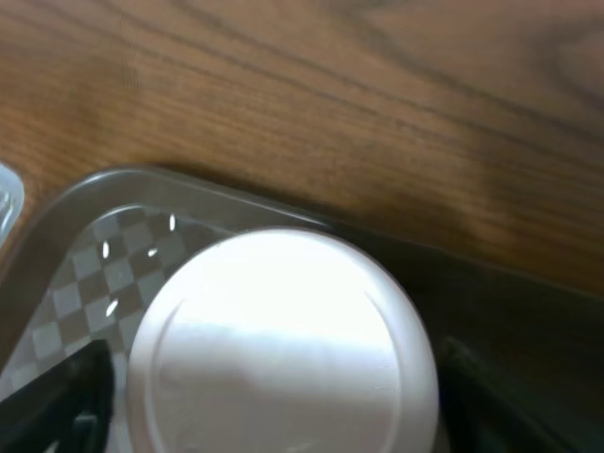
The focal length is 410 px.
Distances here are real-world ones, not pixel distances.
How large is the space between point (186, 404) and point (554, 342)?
12.5 centimetres

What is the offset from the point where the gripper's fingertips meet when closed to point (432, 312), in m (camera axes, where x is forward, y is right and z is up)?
(0.055, 0.052, 0.003)

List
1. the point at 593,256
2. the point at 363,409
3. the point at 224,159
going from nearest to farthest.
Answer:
the point at 363,409
the point at 593,256
the point at 224,159

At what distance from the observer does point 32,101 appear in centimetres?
21.4

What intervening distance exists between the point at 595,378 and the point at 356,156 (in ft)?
0.37

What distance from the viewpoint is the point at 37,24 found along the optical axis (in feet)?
0.77

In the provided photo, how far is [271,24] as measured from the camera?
8.18 inches

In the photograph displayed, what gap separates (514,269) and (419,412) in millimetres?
99

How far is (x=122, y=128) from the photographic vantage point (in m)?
0.20

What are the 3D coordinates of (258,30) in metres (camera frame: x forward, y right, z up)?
(0.208, -0.022, 0.101)

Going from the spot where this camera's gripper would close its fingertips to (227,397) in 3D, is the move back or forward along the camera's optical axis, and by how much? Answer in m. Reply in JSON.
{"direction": "back", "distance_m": 0.018}

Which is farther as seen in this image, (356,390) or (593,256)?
(593,256)

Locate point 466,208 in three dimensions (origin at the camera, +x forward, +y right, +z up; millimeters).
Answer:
(163, 64, 7)

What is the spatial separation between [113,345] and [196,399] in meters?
0.10

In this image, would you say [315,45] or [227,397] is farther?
[315,45]

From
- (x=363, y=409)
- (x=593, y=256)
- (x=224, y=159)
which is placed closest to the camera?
(x=363, y=409)

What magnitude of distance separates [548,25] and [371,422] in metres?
0.19

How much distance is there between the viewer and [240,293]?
0.266ft

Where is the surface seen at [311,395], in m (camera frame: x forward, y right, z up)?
(0.076, 0.002, -0.032)

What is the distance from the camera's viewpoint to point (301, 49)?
0.654 feet

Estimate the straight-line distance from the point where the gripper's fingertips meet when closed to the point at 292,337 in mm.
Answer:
21

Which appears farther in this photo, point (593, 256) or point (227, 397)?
point (593, 256)

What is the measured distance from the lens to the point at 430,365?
0.256 ft

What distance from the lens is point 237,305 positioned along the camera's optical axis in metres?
0.08

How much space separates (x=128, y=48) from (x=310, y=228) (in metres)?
0.15

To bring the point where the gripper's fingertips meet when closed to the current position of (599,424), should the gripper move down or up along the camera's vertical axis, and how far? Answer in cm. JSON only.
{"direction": "down", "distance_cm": 2.8}

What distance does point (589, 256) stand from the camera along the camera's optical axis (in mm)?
152
